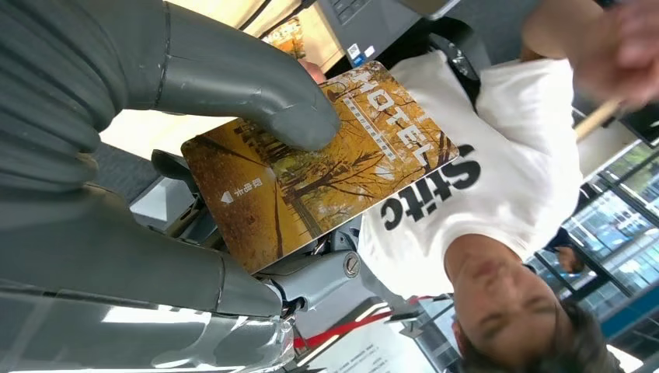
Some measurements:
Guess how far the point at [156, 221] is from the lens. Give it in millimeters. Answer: 1932
